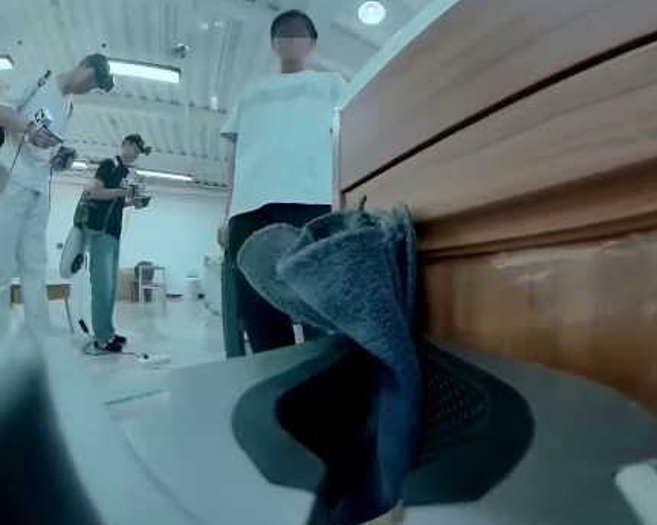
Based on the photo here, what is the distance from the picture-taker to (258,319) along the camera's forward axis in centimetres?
70.5

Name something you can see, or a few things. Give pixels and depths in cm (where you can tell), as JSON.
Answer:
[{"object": "door panel", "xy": [636, 266]}, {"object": "cloth", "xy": [346, 281], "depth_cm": 9.2}]

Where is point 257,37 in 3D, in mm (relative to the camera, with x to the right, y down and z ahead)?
(-923, -2276, 1800)

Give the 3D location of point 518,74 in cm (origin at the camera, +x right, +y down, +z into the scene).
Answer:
(6.8, -7.0, 4.9)

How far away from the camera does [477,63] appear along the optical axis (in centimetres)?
6.1

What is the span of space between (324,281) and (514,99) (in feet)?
0.380

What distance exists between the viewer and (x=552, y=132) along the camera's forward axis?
50 millimetres

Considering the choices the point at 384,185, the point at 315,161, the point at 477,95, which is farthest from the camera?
the point at 315,161

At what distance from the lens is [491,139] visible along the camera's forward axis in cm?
7.2

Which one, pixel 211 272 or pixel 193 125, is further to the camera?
pixel 193 125

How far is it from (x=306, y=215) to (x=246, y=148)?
342 mm

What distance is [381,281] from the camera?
9.2 cm

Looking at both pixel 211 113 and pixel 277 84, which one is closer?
pixel 277 84

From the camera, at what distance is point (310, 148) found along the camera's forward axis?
69.7 cm

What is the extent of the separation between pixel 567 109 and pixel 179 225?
21.407ft

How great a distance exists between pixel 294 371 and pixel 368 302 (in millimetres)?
37

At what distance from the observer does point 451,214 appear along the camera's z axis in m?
0.091

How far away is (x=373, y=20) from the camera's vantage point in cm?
306.8
